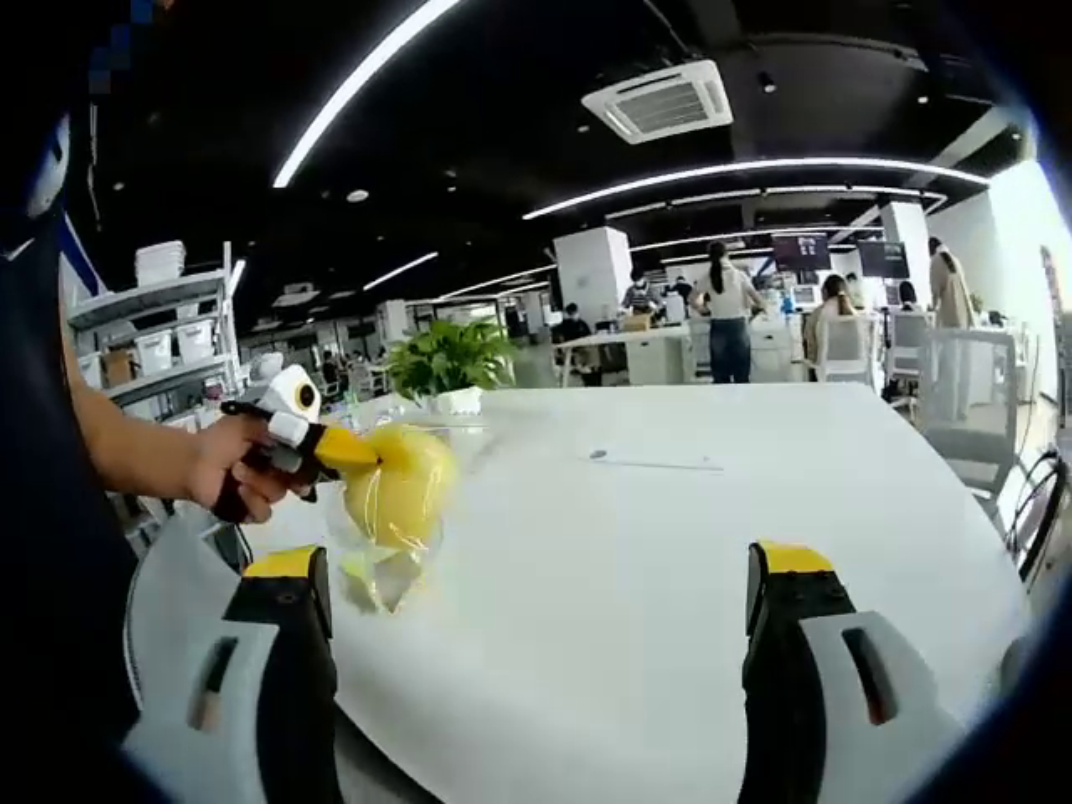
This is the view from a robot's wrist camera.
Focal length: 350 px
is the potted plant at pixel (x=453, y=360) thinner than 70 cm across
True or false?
True.
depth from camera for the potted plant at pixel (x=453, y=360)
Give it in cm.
90.6
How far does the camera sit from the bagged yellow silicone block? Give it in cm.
20.5
